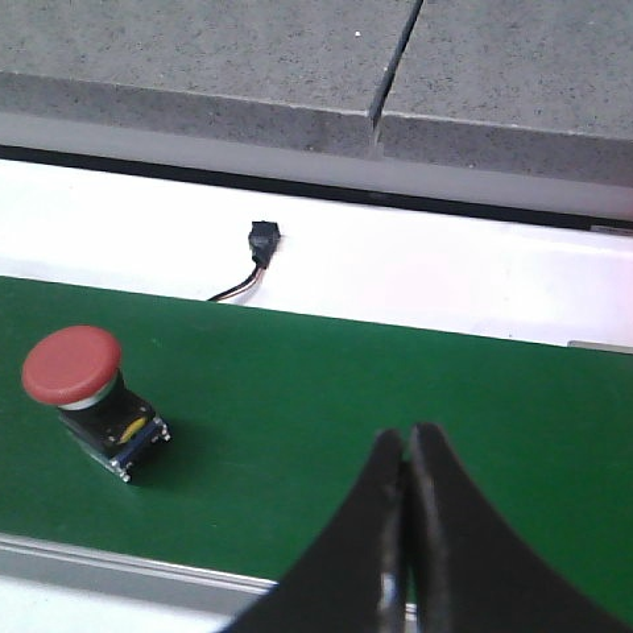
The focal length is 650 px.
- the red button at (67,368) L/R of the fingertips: left
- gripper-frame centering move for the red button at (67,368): 0.140 metres to the left; 0.048 metres down
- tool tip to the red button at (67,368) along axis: 0.141 metres
